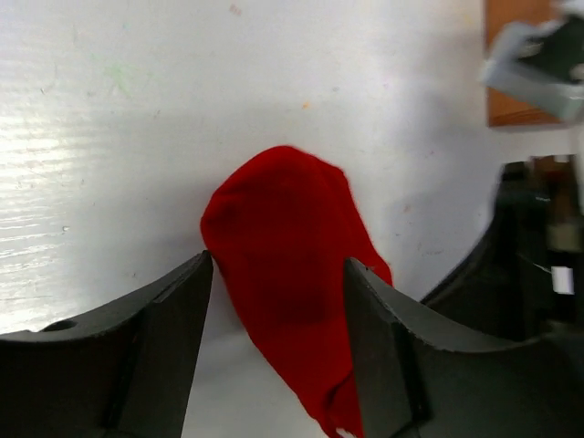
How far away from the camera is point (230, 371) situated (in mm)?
185

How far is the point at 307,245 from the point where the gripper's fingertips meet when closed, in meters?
0.039

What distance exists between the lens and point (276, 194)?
0.176m

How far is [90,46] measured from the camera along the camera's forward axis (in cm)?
14.8

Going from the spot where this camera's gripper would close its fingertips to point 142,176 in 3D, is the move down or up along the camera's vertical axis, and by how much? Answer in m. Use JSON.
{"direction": "up", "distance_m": 0.038}

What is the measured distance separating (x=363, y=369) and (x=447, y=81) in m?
0.213

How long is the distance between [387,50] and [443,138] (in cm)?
7.1

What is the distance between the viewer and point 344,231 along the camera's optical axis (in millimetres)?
195

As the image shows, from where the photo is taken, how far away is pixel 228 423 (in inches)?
7.35

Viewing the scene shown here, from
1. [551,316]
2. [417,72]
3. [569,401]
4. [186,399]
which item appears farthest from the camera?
[417,72]

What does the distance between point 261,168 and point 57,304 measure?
0.347ft

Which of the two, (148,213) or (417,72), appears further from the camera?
(417,72)

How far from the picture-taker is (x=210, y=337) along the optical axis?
179mm

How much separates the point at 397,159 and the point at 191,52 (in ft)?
0.446

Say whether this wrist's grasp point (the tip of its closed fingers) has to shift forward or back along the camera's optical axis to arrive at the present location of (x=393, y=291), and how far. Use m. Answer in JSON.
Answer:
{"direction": "back", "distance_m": 0.045}

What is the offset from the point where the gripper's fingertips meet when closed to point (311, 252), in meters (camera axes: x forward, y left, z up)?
(0.037, -0.017, 0.002)

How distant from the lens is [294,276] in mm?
183

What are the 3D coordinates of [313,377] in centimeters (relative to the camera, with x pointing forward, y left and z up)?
(19.1, -1.2, -8.4)

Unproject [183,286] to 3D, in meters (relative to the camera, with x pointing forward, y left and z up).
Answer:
(0.111, 0.033, -0.020)

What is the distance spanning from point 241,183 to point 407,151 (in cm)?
11.9

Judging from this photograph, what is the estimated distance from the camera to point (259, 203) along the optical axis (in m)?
0.174

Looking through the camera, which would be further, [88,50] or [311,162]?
[311,162]

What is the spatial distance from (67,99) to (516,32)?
0.176 metres

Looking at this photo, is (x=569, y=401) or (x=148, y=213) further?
(x=148, y=213)

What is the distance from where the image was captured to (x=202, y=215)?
0.173m

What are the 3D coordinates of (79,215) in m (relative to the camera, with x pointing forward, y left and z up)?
(0.150, 0.089, 0.002)

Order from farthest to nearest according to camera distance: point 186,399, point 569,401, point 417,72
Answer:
point 417,72 → point 186,399 → point 569,401
